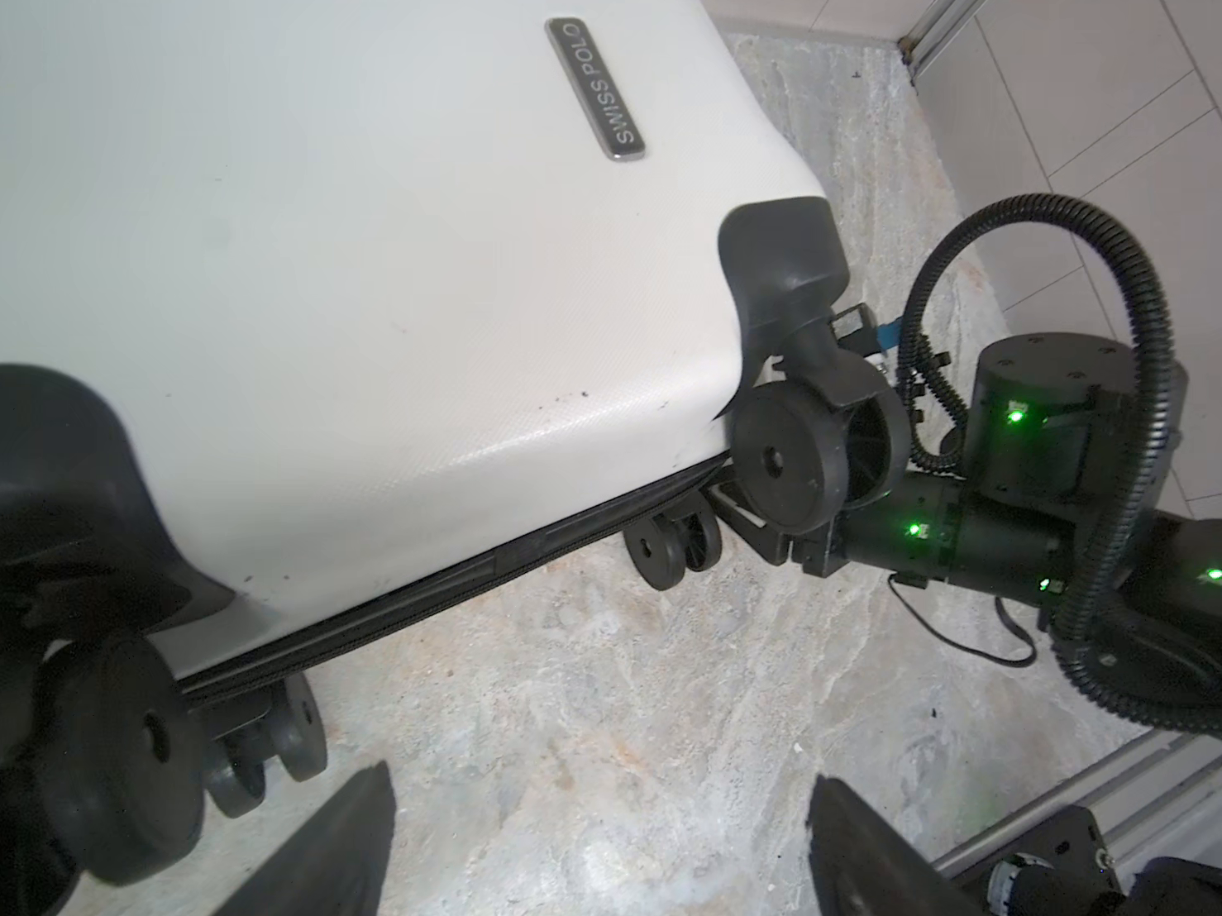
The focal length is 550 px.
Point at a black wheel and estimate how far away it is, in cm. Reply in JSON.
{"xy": [121, 744], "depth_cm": 11.7}
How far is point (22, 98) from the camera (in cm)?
13.3
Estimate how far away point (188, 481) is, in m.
0.123
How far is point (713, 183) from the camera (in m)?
0.196
